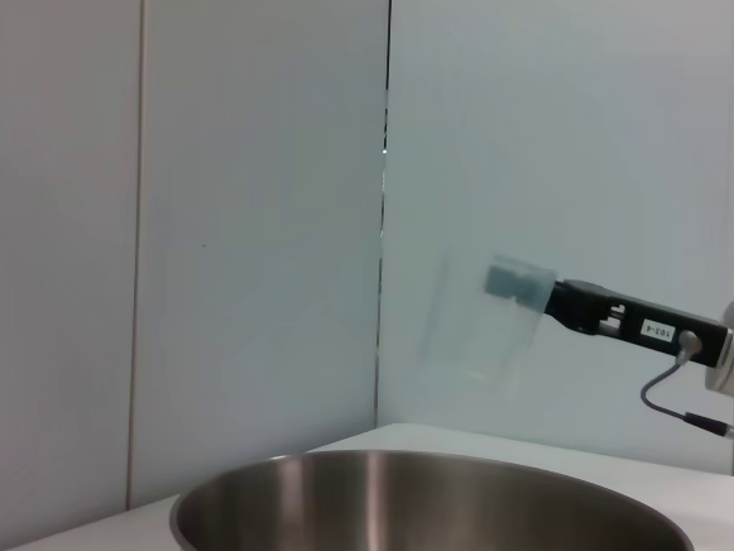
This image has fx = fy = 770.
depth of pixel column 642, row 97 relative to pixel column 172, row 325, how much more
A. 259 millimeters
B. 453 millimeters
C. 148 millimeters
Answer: C
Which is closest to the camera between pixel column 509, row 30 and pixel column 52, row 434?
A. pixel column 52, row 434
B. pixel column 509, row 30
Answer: A
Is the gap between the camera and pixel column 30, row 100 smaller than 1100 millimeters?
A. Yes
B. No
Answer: A
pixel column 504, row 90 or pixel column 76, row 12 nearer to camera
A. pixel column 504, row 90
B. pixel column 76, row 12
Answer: B
